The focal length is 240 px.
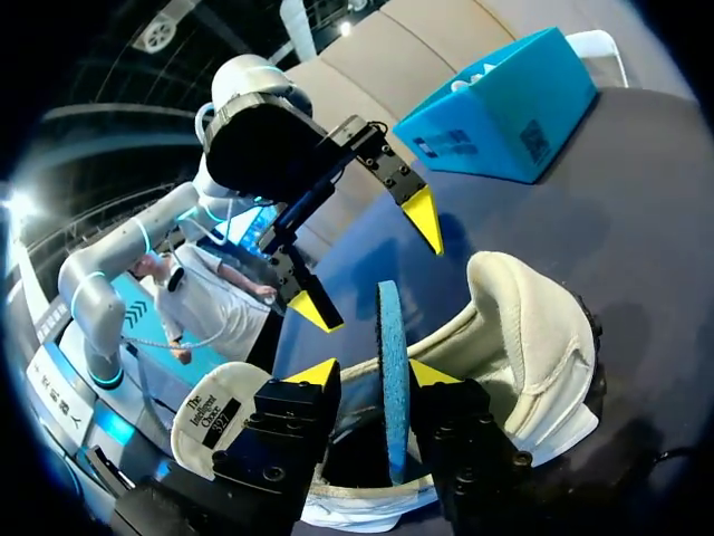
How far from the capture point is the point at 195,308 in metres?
0.95

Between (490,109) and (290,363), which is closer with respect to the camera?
(490,109)

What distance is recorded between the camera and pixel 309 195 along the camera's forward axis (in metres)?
0.17

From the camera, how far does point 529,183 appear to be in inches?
9.17

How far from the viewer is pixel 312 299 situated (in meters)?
0.16

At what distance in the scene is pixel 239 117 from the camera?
9.5 cm

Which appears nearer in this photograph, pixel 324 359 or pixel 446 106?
pixel 446 106

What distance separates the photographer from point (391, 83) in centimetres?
159.9

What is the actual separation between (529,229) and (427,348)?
18.1 centimetres

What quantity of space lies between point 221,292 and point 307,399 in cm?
124.4

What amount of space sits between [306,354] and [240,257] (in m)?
1.89

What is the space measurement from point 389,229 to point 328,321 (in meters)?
0.37

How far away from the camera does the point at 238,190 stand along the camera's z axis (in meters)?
0.14

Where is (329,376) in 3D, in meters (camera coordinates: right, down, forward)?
(-0.020, 0.047, 0.100)

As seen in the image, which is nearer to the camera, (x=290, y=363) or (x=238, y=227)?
(x=290, y=363)

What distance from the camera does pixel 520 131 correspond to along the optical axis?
19.3 cm

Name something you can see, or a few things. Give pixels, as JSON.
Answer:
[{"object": "insole", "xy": [391, 369]}]

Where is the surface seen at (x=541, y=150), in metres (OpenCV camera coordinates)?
(0.208, -0.153, 0.204)
